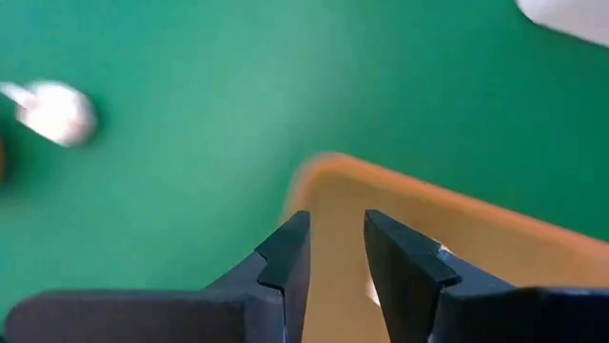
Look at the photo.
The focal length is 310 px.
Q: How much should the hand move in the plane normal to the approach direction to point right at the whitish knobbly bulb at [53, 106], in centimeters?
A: It's 16.5 centimeters left and 3.1 centimeters up in the gripper's frame.
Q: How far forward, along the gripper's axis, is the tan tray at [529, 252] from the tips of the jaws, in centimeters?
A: Still 9.8 centimeters.
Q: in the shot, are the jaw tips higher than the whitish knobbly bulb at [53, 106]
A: No.
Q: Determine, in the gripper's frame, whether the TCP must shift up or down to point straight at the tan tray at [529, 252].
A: In gripper coordinates, the vertical direction toward the tan tray at [529, 252] is down.
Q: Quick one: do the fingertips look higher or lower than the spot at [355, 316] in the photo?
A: The fingertips are higher in the photo.
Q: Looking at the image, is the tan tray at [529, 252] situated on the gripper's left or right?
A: Right, as far as I can tell.
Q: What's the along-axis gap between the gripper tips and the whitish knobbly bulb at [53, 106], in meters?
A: Approx. 0.092 meters.
